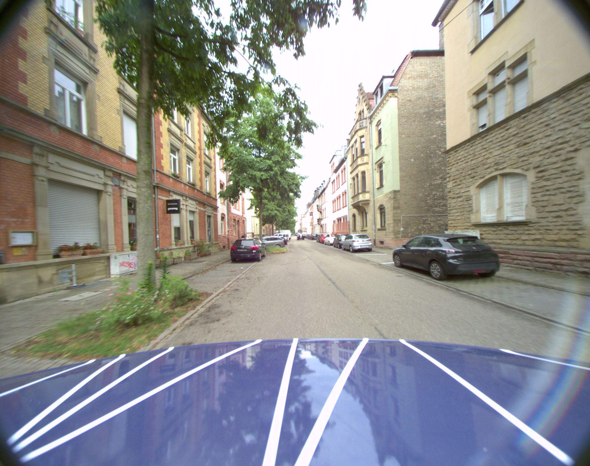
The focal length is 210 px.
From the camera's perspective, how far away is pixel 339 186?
3338cm

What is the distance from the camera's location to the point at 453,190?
9.98m

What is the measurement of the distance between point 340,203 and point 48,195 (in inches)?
1222

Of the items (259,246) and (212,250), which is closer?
(259,246)

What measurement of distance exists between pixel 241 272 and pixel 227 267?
214cm

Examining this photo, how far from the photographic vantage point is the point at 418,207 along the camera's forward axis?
15.8m

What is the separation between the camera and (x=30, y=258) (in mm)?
5610

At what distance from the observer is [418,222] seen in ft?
51.9

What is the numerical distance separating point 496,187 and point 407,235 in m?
8.00

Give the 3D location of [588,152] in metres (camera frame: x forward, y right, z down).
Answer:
(5.44, 7.66, -2.18)

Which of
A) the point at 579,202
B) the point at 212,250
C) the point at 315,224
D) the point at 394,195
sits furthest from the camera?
the point at 315,224

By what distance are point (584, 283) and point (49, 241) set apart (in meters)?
15.2

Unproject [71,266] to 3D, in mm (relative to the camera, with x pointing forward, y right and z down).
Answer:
(6599, -7150, 993)

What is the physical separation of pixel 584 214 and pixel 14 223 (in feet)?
49.1

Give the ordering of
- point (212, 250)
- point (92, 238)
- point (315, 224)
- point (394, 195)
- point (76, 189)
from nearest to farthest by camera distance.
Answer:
point (76, 189)
point (92, 238)
point (394, 195)
point (212, 250)
point (315, 224)

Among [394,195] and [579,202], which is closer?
[579,202]

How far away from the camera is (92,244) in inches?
300

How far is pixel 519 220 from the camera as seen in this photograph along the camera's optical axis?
7.31 meters

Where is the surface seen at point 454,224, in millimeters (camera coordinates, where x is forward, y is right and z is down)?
(10009, 7639, -535)

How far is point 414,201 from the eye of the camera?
15780 mm

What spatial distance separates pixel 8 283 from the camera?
17.0 ft

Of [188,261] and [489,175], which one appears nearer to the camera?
[489,175]

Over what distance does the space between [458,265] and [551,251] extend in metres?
3.08
